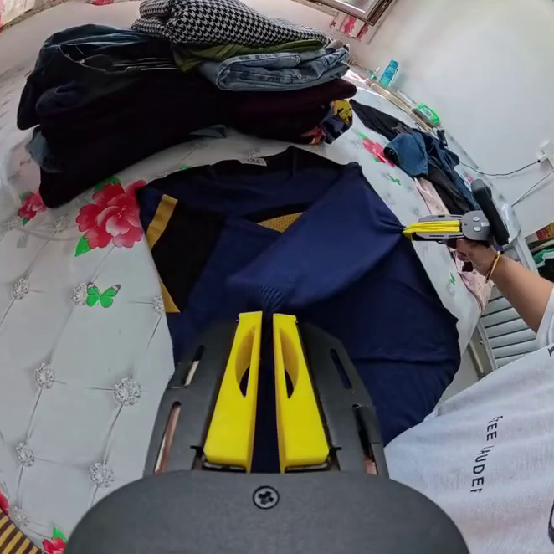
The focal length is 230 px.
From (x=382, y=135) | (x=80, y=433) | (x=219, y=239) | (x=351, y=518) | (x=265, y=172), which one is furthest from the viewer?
(x=382, y=135)

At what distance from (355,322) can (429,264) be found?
0.300m

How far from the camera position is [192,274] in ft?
0.940

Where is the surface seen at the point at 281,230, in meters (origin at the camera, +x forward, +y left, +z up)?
(0.361, -0.007, 0.071)

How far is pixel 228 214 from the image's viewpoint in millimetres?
341

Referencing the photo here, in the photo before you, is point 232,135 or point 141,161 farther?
point 232,135

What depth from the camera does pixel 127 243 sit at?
0.921ft

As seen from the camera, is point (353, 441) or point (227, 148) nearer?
point (353, 441)

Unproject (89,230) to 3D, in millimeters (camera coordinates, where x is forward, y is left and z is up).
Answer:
(270, 261, 76)

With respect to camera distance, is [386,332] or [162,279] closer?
[162,279]

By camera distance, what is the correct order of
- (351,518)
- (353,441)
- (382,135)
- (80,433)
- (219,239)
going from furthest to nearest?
(382,135)
(219,239)
(80,433)
(353,441)
(351,518)

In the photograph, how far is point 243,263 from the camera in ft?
1.032

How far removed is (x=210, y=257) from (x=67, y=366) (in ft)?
0.745

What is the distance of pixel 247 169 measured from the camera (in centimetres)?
40.4

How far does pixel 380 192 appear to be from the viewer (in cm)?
53.2

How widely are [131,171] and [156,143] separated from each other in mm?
60

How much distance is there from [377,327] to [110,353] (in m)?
0.368

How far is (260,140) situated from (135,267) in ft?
1.199

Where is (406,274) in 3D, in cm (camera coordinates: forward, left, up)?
(41.1, -24.5, 1.1)

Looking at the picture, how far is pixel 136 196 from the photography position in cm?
31.3

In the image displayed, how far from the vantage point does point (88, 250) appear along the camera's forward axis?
0.258 meters

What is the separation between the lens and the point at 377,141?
68.8cm

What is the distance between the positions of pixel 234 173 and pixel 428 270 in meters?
0.449
